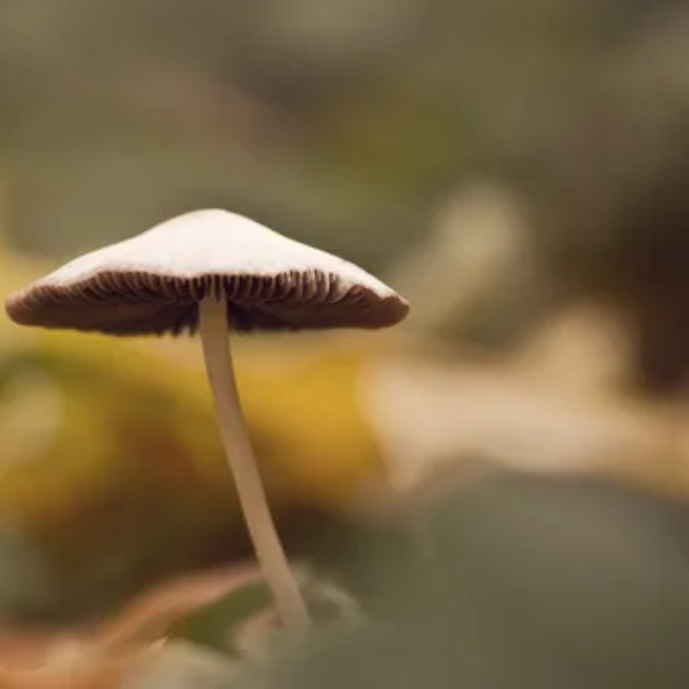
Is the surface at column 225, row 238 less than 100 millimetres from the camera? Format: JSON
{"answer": false}
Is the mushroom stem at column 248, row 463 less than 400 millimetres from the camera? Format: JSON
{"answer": true}
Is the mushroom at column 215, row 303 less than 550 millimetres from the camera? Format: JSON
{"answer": true}
